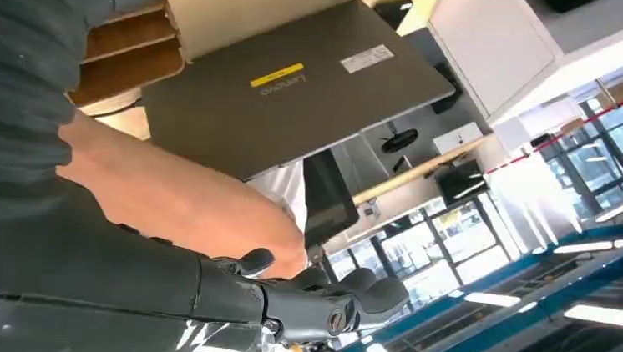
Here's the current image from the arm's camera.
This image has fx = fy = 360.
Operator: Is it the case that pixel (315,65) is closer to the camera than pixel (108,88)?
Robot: Nope
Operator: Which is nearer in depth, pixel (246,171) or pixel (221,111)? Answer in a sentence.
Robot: Between pixel (221,111) and pixel (246,171), the nearer to the camera turns out to be pixel (246,171).
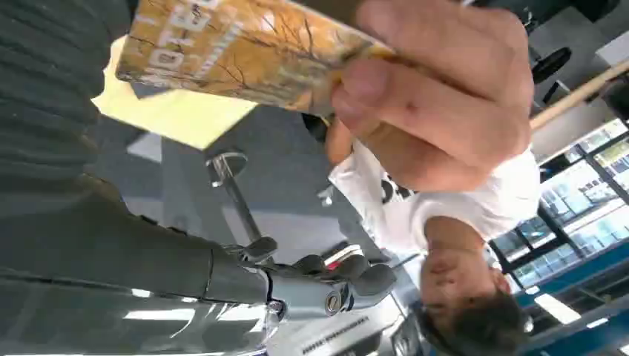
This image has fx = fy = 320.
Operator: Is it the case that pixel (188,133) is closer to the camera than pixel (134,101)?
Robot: Nope
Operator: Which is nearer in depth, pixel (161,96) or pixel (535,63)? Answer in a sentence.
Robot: Between pixel (535,63) and pixel (161,96), the nearer to the camera turns out to be pixel (161,96).
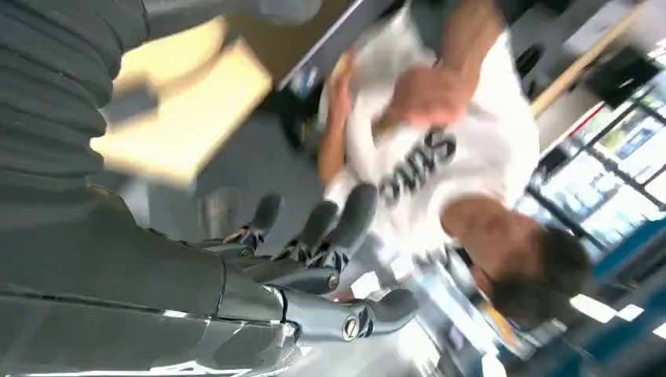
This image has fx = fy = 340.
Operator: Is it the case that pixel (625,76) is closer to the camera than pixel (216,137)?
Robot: Nope
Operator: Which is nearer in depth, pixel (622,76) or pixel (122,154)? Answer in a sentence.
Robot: Between pixel (122,154) and pixel (622,76), the nearer to the camera turns out to be pixel (122,154).
